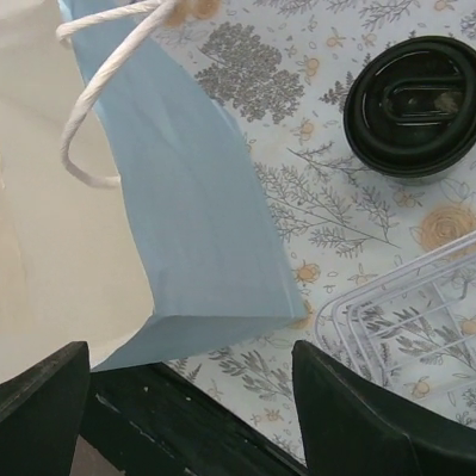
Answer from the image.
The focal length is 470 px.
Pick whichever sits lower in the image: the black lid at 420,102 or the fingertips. the fingertips
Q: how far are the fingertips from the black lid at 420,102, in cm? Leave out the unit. 24.6
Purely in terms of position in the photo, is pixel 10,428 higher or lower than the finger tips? lower
